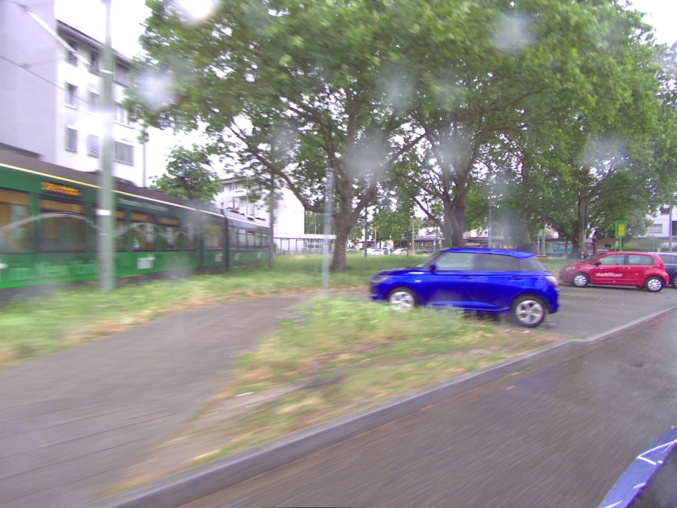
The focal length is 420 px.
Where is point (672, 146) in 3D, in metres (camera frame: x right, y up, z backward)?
(20.25, 6.28, -26.76)

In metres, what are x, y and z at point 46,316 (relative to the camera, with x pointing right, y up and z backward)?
(-4.27, -0.87, -5.90)

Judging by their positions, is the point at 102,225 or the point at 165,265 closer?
the point at 102,225

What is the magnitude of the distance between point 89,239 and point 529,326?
10.4 metres

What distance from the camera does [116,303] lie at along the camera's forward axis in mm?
7319

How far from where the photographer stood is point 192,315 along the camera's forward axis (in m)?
7.82

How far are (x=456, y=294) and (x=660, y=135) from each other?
2847cm

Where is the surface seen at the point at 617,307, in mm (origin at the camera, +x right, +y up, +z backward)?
(7252, -1326, -11417)

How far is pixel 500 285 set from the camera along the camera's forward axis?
852 cm

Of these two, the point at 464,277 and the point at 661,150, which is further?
the point at 661,150

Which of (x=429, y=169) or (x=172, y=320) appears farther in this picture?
(x=429, y=169)

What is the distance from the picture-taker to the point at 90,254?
34.1ft

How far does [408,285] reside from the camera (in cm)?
921

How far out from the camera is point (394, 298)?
8.98 metres

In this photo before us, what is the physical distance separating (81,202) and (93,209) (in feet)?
1.42

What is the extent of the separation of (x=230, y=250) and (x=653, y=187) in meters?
32.1

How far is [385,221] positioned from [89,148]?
2404cm

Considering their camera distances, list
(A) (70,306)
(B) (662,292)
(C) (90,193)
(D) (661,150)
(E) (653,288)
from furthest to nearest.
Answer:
(D) (661,150), (E) (653,288), (B) (662,292), (C) (90,193), (A) (70,306)

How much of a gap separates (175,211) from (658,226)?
81986 mm

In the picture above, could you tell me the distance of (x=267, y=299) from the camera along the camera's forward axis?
1025 cm

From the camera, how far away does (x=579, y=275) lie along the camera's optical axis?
57.3 feet

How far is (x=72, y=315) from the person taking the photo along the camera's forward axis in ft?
20.5

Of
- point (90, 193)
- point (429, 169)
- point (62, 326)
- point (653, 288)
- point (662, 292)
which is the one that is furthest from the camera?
point (429, 169)
